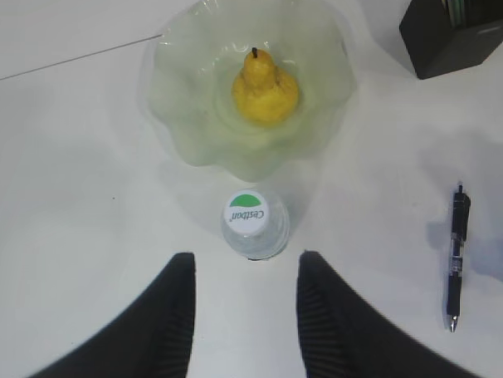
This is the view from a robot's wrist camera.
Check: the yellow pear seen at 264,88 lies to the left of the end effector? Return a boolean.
False

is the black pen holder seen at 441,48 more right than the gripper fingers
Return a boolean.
True

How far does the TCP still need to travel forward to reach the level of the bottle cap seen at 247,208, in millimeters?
About 151 millimeters

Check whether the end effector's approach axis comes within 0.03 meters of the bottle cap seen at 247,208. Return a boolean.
False

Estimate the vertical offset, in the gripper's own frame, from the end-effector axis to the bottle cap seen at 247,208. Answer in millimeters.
Down: 49 millimeters

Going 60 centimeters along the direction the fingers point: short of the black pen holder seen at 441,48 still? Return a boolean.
False

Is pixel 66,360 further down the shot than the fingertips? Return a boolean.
True

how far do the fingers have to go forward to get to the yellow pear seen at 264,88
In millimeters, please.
About 315 millimeters

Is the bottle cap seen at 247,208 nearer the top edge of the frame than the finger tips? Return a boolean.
True

